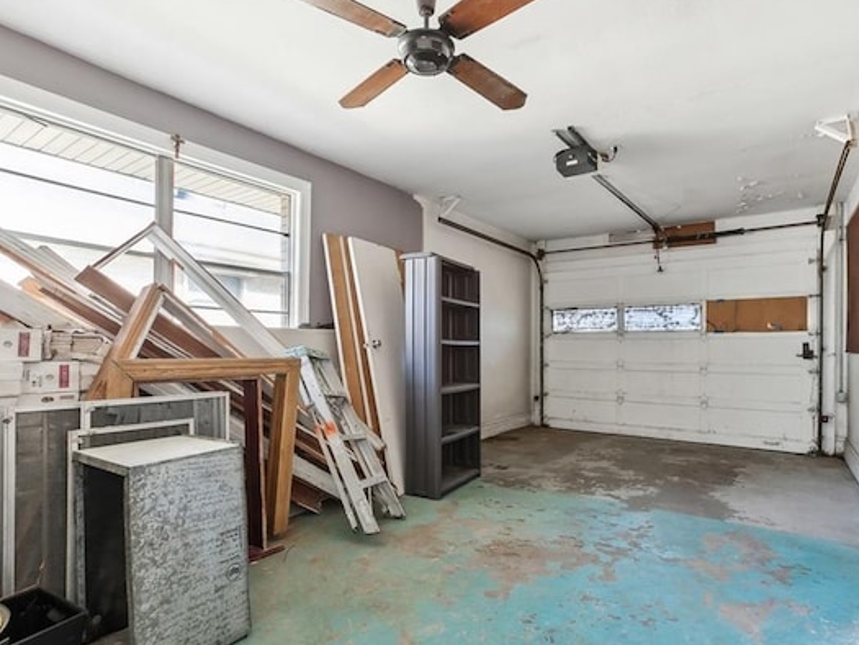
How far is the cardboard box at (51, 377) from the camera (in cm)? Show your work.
Edges: (23, 377), (80, 377)
Physical size ≈ 25.4 cm
Apparent size = 80 - 23 = 57 px
Focal length ≈ 480 px
Depth = focal length × physical size / apparent size = 480 × 25.4 / 57 = 213.9 cm
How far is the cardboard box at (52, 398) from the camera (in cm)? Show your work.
Edges: (17, 400), (79, 397)
Physical size ≈ 27.3 cm
Apparent size = √((79 - 17)² + (400 - 397)²) = 62 px
Depth = focal length × physical size / apparent size = 480 × 27.3 / 62 = 211.4 cm
